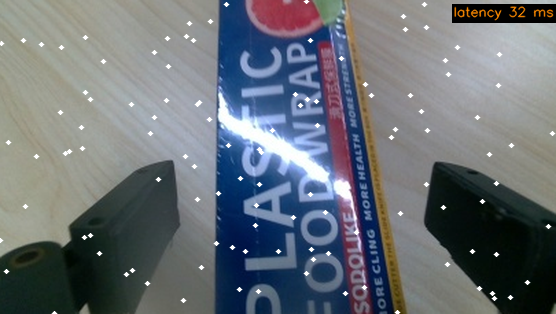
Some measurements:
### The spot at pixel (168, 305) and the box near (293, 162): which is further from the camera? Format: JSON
{"value": "spot at pixel (168, 305)"}

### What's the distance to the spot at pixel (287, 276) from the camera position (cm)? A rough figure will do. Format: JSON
{"value_cm": 8}

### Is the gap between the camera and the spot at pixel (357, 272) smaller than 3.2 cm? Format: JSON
{"value": false}

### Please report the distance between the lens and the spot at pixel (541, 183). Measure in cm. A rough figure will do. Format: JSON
{"value_cm": 14}

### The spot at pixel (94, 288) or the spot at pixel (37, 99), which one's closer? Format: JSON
{"value": "spot at pixel (94, 288)"}

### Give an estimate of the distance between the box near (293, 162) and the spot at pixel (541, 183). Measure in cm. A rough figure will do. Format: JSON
{"value_cm": 14}

